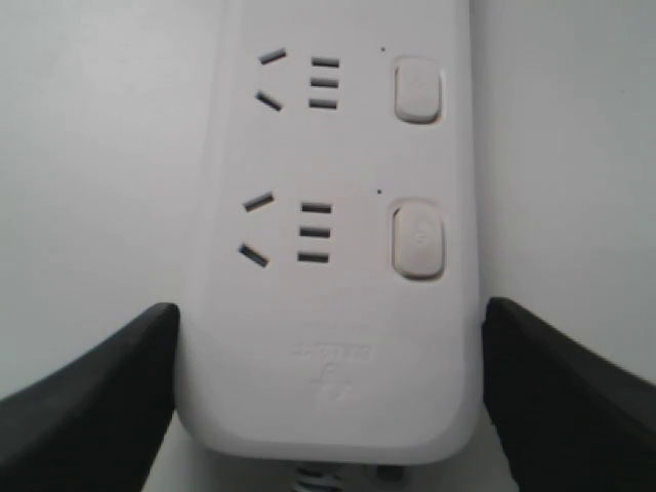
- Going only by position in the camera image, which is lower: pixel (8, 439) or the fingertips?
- pixel (8, 439)
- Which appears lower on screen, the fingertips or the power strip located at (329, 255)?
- the fingertips
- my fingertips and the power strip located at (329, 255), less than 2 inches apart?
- yes
